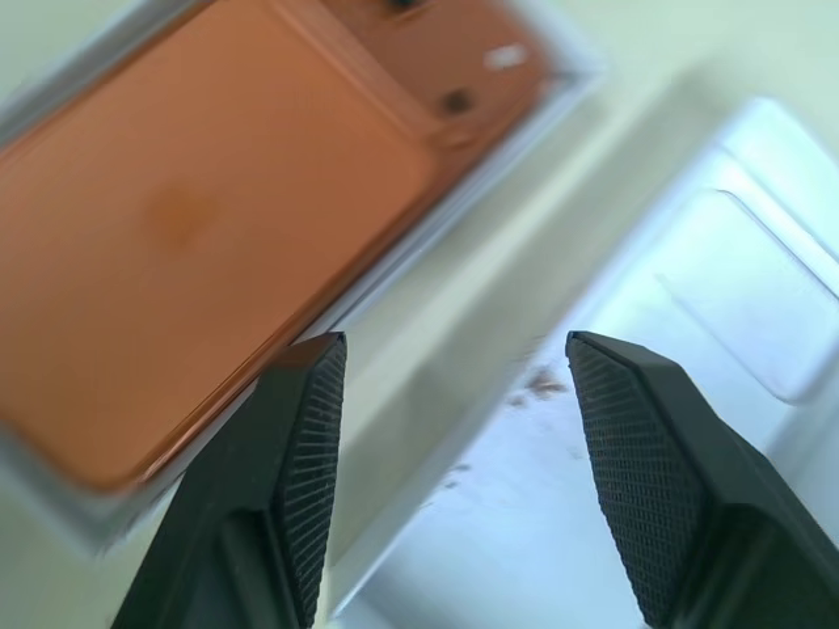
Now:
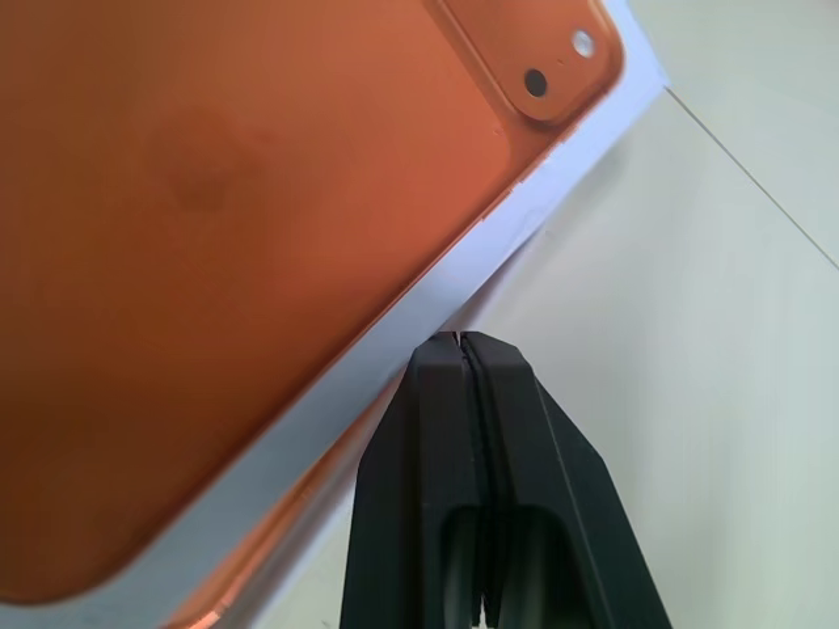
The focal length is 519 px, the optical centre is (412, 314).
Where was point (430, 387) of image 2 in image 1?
on the gripper
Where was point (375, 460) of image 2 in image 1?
on the gripper
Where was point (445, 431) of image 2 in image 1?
on the gripper
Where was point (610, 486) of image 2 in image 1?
on the gripper
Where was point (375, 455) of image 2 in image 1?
on the gripper
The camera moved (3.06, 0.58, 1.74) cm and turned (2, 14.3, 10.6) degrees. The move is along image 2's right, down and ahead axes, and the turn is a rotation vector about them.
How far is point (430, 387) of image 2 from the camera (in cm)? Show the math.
In image 1: it moves with the camera, so can't triangulate
Estimated depth ≈ 7.3 cm
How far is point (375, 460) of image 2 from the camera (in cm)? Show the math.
In image 1: it moves with the camera, so can't triangulate
Estimated depth ≈ 6.6 cm
